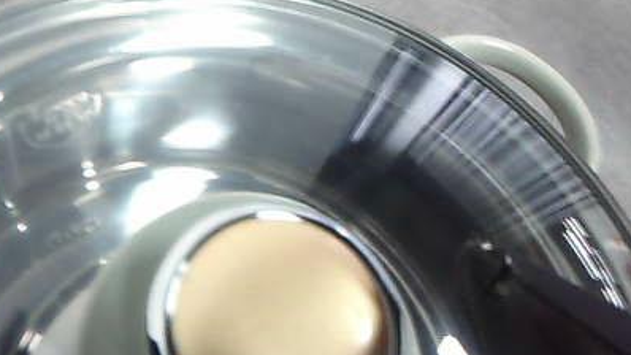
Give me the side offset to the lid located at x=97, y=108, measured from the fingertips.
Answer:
It's 3.8 cm to the left.
